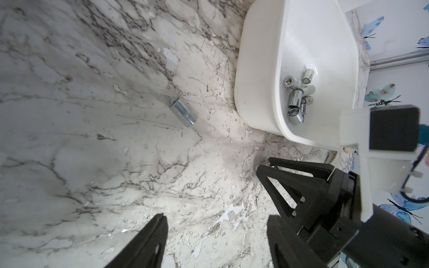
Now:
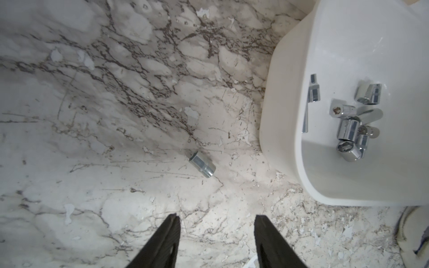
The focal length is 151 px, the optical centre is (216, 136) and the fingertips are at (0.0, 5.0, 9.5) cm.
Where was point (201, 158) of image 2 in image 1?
[183, 104]
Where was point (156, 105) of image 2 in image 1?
[129, 37]
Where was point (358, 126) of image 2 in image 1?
[302, 96]
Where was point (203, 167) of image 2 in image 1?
[185, 114]
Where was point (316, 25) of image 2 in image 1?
out of view
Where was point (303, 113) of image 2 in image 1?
[281, 61]
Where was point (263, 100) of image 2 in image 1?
[237, 60]
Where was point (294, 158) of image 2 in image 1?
[273, 104]
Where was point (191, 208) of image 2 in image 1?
[170, 162]
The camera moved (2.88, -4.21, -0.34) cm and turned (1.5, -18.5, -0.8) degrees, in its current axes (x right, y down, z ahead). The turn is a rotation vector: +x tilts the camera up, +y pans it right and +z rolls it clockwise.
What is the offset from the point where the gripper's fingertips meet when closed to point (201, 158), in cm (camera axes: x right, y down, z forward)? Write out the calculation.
Match in image 1: (183, 104)
Lens distortion: small
Without the rotation = (183, 104) rotated by (-1.5, 18.5, 0.8) degrees = (233, 109)
Parallax in y = 109 - 158 = -49 px
Pixels from centre = 109 - 136 = -27 px
Depth = (focal length * move down - pixels from centre * move ahead) / parallax = (151 * (-4.21) - (-27) * (-0.34)) / (-49) = (-635.71 - 9.18) / (-49) = -644.89 / (-49) = 13.2 cm
Right of the camera = (x - centre x) * depth / focal length = (201 - 216) * 13.2 / 151 = -1.3 cm
Down from the camera = (y - centre y) * depth / focal length = (158 - 136) * 13.2 / 151 = 1.9 cm
Offset = (right, down, depth) - fingertips = (-1.3, 1.9, 13.2) - (0.0, 5.0, 9.5) = (-1.3, -3.1, 3.7) cm
If I closed now, would that point be between the fingertips? no
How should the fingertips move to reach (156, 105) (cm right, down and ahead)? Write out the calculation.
Match in image 1: (129, 37)
Lens distortion: small
Without the rotation = (129, 37) rotated by (-1.5, 18.5, 0.8) degrees = (187, 53)
Parallax in y = 53 - 105 = -52 px
Pixels from centre = 53 - 136 = -83 px
Depth = (focal length * move down - pixels from centre * move ahead) / parallax = (151 * (-4.21) - (-83) * (-0.34)) / (-52) = (-635.71 - 28.22) / (-52) = -663.93 / (-52) = 12.8 cm
Right of the camera = (x - centre x) * depth / focal length = (156 - 216) * 12.8 / 151 = -5.1 cm
Down from the camera = (y - centre y) * depth / focal length = (105 - 136) * 12.8 / 151 = -2.6 cm
Offset = (right, down, depth) - fingertips = (-5.1, -2.6, 12.8) - (0.0, 5.0, 9.5) = (-5.1, -7.6, 3.3) cm
If I closed now, would that point be between the fingertips? no
